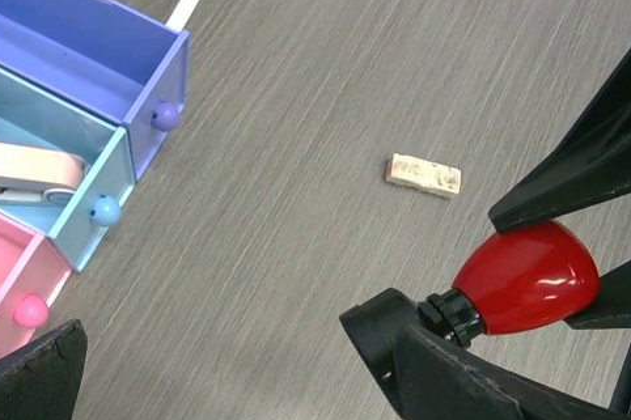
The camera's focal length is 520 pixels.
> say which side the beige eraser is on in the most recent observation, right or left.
Right
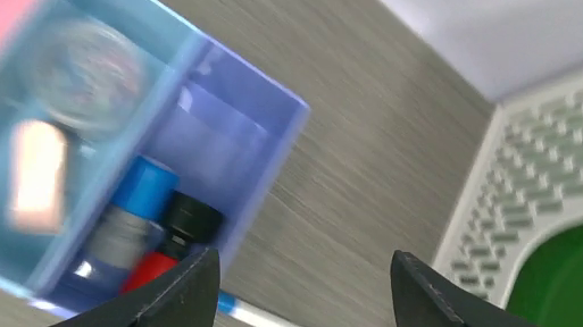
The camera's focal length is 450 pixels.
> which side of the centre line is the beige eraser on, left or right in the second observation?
Left
